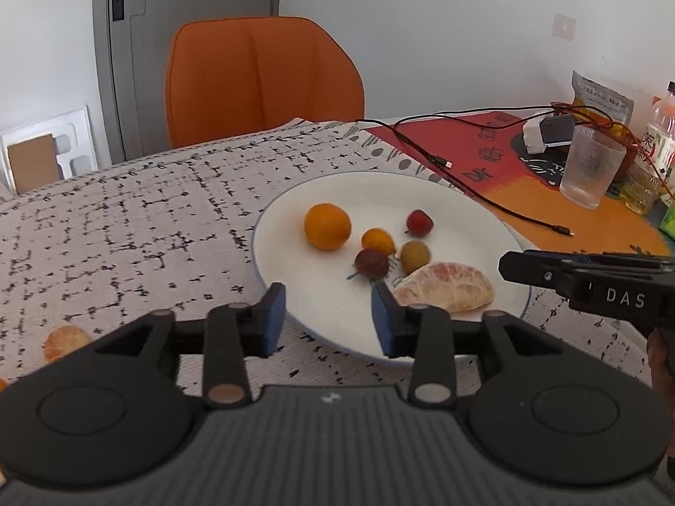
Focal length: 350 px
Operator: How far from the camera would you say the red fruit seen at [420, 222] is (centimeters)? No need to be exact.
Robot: About 29 centimeters.
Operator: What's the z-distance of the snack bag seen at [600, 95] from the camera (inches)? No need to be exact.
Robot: About 20 inches.
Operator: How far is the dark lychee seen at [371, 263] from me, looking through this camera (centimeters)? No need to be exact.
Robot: About 25 centimeters.
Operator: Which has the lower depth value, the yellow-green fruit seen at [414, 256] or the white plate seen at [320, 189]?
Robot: The yellow-green fruit.
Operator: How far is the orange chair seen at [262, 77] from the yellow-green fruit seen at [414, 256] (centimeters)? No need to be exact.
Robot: About 63 centimeters.
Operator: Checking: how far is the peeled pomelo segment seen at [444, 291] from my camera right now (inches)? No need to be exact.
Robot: About 9 inches.
